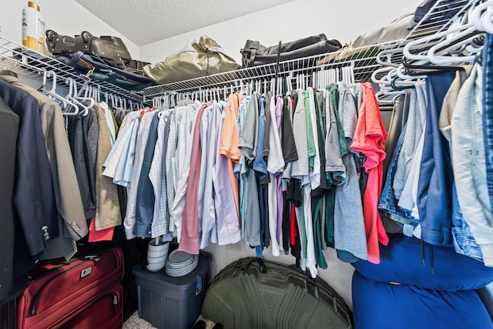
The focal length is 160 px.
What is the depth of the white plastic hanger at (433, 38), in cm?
47.1
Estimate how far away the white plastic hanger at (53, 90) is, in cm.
91.8
